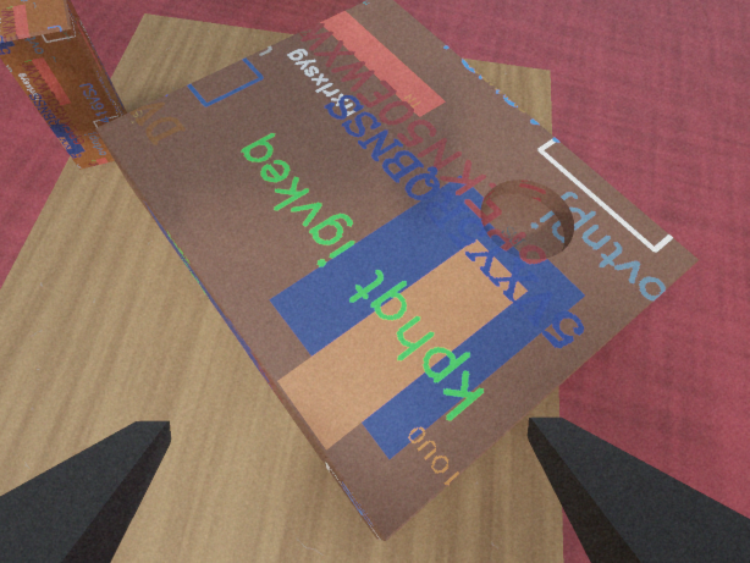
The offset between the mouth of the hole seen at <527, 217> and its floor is 0.4 in.
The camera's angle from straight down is 26 degrees.
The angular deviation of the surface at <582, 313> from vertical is 90 degrees.
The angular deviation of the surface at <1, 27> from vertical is 90 degrees.
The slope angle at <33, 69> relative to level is 90 degrees.
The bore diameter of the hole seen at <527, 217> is 1.3 in.
